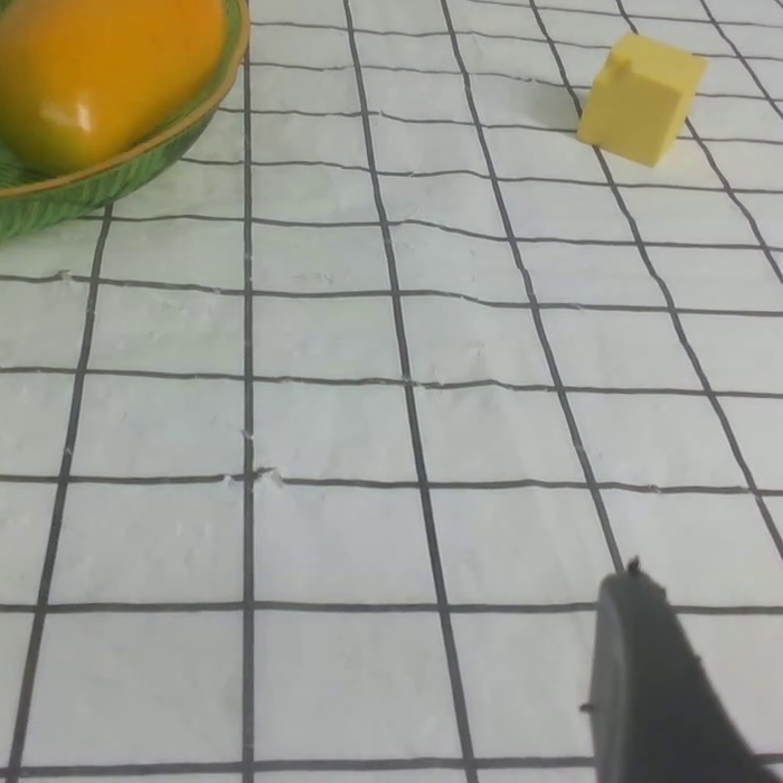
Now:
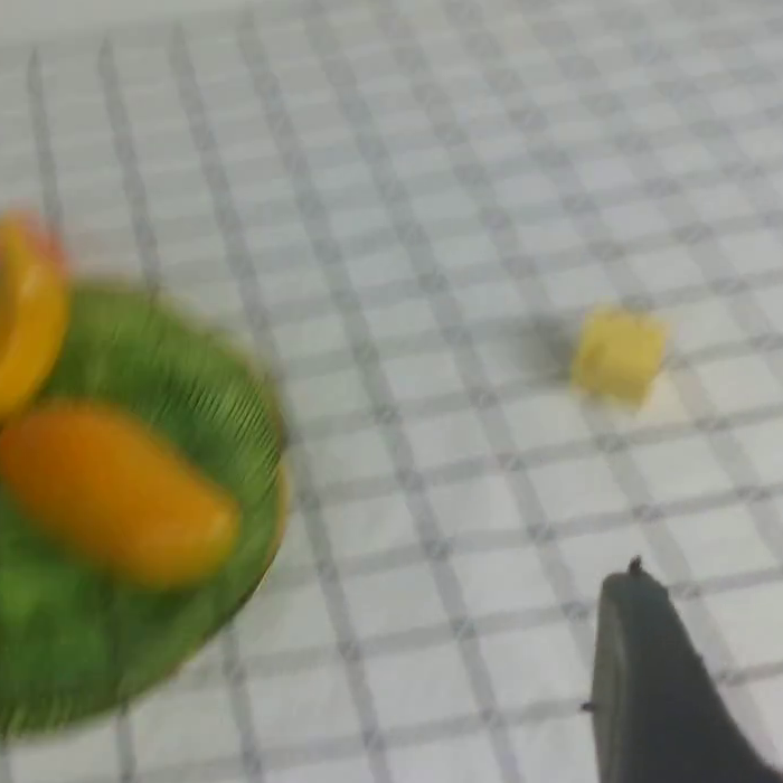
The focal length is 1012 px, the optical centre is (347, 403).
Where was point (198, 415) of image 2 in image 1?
hidden
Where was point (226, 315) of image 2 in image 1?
hidden
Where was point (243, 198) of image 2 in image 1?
out of view
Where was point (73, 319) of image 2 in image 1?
out of view
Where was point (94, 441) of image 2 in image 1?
out of view
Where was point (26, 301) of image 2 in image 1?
out of view
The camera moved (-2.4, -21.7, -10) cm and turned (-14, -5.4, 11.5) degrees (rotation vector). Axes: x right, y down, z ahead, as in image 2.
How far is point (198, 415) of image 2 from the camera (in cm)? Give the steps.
Same point in image 1: hidden, so can't triangulate
Depth ≈ 47.3 cm
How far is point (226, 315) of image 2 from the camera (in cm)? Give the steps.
Same point in image 1: hidden, so can't triangulate
Depth ≈ 51.0 cm
